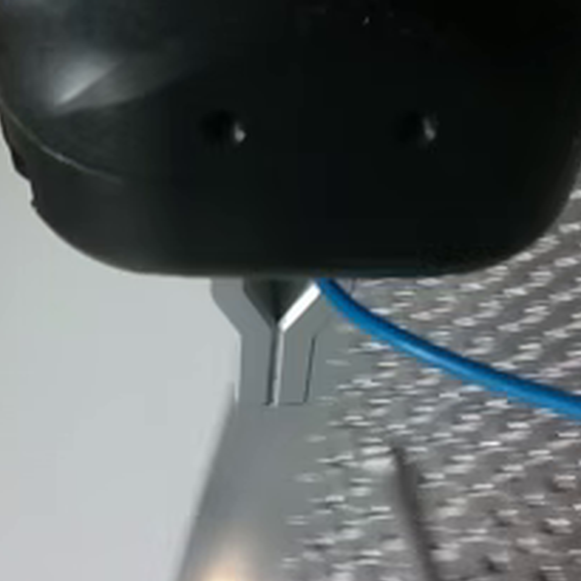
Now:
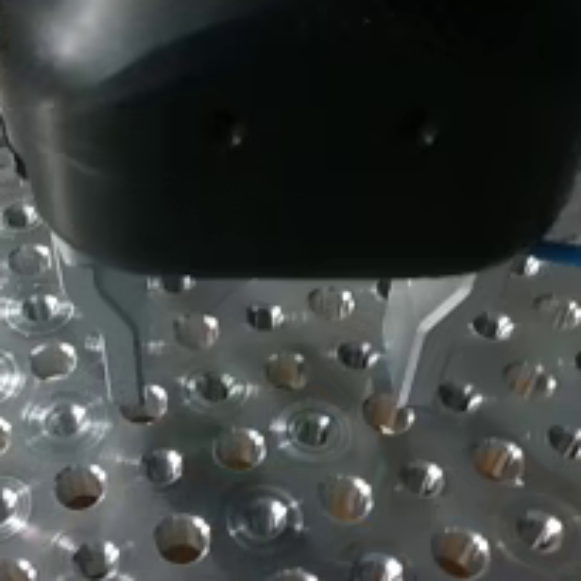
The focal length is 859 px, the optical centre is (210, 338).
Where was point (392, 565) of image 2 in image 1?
out of view
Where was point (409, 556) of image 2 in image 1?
out of view
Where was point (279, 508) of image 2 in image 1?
out of view
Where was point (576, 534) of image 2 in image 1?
out of view
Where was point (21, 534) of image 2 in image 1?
out of view
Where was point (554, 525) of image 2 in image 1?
out of view
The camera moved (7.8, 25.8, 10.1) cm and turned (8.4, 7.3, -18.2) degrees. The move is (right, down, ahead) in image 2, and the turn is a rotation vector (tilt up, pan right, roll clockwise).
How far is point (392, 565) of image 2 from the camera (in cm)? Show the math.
Same point in image 1: out of view, so can't triangulate
Estimated depth ≈ 13.8 cm
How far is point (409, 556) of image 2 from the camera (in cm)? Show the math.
Same point in image 1: out of view, so can't triangulate
Estimated depth ≈ 13.8 cm
